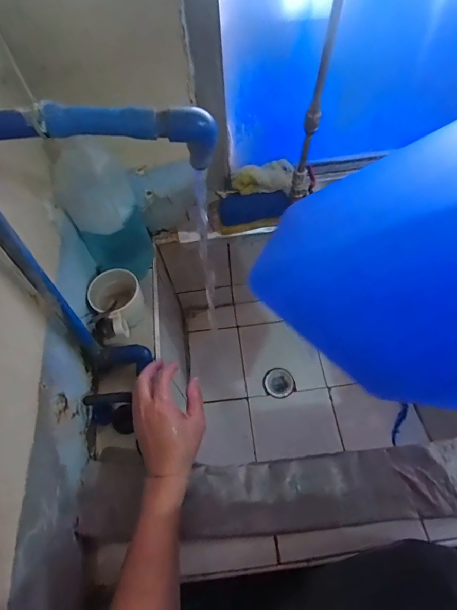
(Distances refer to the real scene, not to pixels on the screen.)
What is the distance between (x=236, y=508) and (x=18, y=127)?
50.7 centimetres

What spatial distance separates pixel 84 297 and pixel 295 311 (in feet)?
1.175

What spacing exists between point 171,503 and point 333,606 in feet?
0.758

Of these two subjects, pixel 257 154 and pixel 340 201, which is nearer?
pixel 340 201

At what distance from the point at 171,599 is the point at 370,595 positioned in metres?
0.243

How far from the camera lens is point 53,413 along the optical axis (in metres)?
0.468

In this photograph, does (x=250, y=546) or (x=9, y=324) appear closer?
(x=9, y=324)

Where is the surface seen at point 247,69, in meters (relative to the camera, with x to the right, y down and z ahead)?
(0.033, -0.397, 0.618)

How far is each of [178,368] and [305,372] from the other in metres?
0.325

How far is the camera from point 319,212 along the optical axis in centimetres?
45.5

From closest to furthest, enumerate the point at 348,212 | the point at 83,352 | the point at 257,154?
the point at 348,212 < the point at 83,352 < the point at 257,154

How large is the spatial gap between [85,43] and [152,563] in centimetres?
66.0

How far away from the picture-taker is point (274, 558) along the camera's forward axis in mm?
492

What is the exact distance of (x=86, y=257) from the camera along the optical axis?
67.0cm

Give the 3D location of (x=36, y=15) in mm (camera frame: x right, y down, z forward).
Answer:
(-243, -366, 464)

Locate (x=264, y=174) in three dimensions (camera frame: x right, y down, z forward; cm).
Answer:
(7.5, -26.9, 75.5)

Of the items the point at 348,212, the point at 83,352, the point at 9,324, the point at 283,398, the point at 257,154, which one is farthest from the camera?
the point at 283,398

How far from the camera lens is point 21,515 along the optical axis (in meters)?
0.371

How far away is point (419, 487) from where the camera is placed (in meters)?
0.513

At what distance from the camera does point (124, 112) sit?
28.2 centimetres

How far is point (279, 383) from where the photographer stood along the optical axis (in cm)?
93.1

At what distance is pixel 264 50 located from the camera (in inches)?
23.82

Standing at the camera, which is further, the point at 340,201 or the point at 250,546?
the point at 250,546
